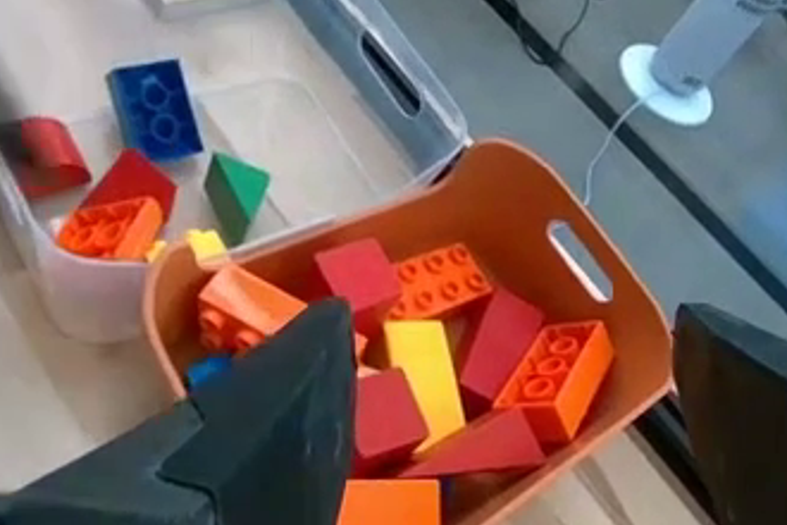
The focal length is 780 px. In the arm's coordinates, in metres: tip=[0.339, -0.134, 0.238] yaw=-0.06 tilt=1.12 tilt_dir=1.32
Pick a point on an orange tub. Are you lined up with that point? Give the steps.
Orange tub: at (630, 371)
Going straight down, the gripper lands: below the image
Offset right in the image: about 0.149 m
Offset up in the image: about 0.118 m
Image right, in the arm's axes = (cos(yaw), sin(yaw)) = (cos(-0.06), sin(-0.06)) = (0.998, -0.060)
Image up, in the arm's axes = (-sin(yaw), cos(yaw)) = (0.060, 0.998)
Move = offset right * image right + offset up * image up = 0.149 * (0.998, -0.060) + 0.118 * (0.060, 0.998) = (0.156, 0.109) m
Goal = tip + move = (0.339, -0.134) + (0.156, 0.109) = (0.495, -0.025) m
Distance to move = sqrt(0.156^2 + 0.109^2) = 0.190 m
Lined up (within 0.02 m)? 0.190 >= 0.02, so no
